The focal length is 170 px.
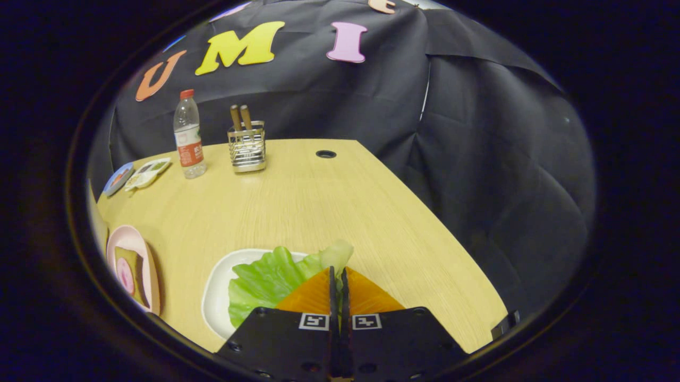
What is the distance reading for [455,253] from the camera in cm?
20.5

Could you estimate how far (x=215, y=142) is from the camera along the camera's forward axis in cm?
53.6

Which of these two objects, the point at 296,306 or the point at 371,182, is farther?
the point at 371,182

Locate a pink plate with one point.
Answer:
(127, 233)

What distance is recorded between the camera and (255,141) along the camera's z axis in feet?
1.01

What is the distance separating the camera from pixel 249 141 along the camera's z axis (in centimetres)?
29.6

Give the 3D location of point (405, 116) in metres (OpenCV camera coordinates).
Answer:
(0.282, -0.414, 0.689)

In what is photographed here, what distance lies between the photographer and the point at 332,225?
240mm

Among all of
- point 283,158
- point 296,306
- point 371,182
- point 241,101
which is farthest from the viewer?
point 241,101

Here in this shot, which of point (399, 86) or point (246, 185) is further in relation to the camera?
point (399, 86)

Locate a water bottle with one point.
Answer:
(188, 135)

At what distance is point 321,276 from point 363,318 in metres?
0.07

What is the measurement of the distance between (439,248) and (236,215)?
1.029 feet

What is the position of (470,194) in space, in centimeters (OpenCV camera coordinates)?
(48.3, 0.2, 52.5)

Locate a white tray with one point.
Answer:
(215, 297)

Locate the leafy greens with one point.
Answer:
(265, 281)

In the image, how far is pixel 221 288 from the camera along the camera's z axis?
4.58 inches

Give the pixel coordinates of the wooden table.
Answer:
(319,212)

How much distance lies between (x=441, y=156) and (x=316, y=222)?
2.105 feet

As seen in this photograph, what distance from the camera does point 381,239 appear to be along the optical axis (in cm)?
22.6

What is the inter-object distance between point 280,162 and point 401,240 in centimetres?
33.3

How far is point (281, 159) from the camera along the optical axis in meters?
0.41
